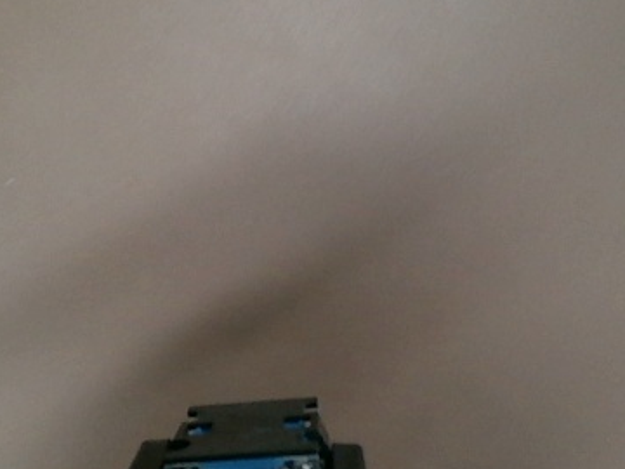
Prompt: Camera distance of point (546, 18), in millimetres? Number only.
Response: 352

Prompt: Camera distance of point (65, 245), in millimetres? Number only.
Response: 367

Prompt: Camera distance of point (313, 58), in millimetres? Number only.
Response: 353

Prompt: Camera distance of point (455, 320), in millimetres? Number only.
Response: 381

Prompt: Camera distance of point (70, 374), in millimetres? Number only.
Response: 381

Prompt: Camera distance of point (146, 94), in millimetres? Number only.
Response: 354

